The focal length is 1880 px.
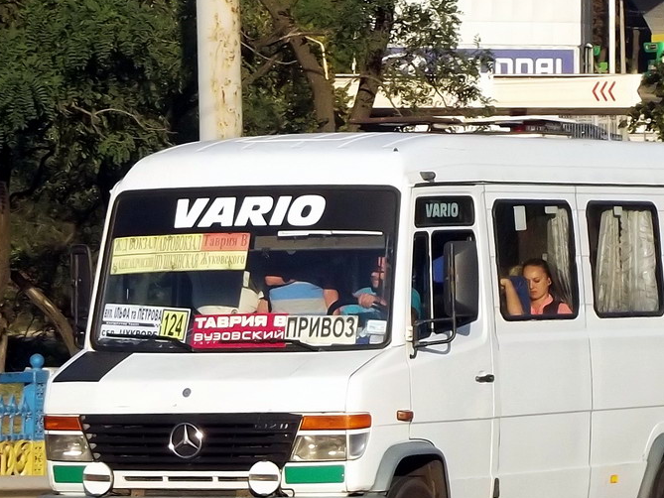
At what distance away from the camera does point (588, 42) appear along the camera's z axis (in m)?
64.5

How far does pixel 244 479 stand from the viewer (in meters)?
8.90

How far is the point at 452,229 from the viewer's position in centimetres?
971

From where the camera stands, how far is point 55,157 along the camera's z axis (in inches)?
805

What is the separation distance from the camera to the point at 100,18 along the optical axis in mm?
17192

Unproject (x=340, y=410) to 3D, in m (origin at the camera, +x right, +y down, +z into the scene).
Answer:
(0.04, 0.75, 8.77)

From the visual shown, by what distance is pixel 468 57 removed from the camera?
74.0ft

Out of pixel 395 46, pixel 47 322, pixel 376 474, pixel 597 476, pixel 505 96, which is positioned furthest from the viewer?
pixel 505 96

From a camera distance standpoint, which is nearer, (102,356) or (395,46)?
(102,356)

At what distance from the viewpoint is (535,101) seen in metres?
47.4

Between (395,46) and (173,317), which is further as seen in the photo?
(395,46)

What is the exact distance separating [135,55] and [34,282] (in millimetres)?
10883

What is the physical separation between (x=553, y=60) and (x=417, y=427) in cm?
5421

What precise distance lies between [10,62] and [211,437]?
8803 millimetres

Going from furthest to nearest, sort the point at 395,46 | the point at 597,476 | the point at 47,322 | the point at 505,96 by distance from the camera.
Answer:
the point at 505,96 > the point at 47,322 > the point at 395,46 > the point at 597,476

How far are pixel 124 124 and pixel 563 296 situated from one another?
8960 mm

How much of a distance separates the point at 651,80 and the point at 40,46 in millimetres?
18289

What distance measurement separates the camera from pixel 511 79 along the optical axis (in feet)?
158

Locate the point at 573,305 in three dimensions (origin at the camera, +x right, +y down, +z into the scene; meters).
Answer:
(1.35, 0.31, 10.48)

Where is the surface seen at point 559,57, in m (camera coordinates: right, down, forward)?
(7.59, -6.42, 62.55)

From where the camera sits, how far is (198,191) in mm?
9842

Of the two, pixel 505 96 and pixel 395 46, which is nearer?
pixel 395 46

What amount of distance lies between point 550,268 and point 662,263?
1158 mm
